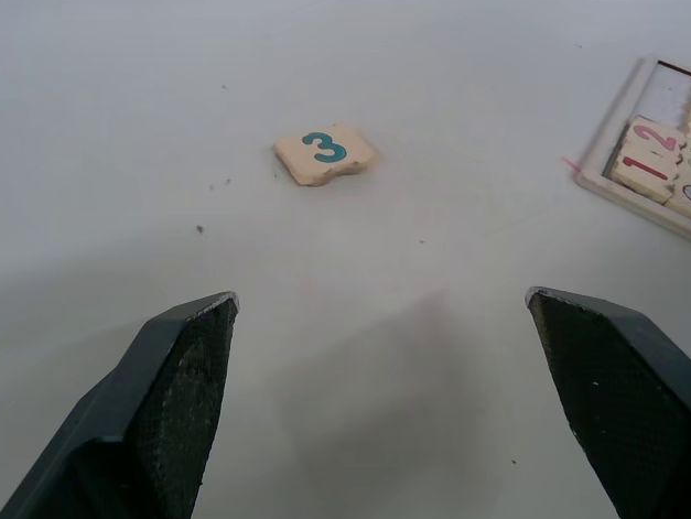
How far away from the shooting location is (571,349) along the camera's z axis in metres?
0.085

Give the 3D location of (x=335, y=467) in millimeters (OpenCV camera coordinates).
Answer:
(-2, 50, 103)

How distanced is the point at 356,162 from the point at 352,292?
0.064 m

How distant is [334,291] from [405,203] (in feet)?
0.171

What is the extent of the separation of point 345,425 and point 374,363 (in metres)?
0.020

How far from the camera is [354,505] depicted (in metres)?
0.098

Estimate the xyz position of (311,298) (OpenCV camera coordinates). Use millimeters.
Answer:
(-10, 12, 133)

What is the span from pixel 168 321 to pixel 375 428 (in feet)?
0.204

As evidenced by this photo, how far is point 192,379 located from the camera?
0.073 metres

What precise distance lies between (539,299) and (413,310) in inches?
1.81

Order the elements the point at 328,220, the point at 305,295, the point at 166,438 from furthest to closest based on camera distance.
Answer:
the point at 328,220 > the point at 305,295 > the point at 166,438

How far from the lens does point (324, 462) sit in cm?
10.3

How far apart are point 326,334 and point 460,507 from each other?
55mm

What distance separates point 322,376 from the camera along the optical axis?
0.118 metres

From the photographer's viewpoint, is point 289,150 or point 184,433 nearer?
point 184,433

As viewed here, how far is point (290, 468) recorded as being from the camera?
0.101 metres

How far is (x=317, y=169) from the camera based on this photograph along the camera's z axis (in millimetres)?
171

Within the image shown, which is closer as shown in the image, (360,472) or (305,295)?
(360,472)

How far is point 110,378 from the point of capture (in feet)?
0.202

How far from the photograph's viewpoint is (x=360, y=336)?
0.418 feet

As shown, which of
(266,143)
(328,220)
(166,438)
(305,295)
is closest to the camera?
(166,438)

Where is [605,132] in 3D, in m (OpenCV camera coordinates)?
(0.139, -0.067, 0.229)

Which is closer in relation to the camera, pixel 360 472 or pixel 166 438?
pixel 166 438
